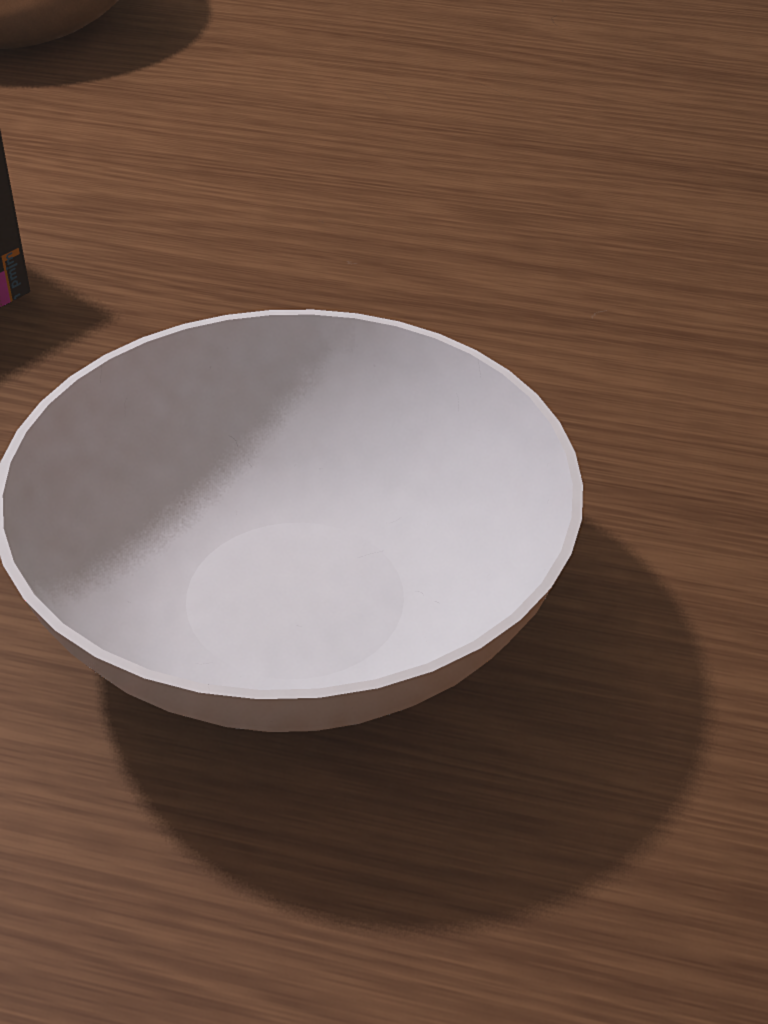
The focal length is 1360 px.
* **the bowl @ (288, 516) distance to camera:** 46.7 cm
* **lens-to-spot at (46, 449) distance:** 42.6 cm
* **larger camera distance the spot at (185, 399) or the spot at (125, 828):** The spot at (185, 399)
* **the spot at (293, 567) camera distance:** 44.9 cm
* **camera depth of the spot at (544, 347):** 55.1 cm
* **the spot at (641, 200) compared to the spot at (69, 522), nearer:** The spot at (69, 522)
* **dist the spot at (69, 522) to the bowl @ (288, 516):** 7.7 cm
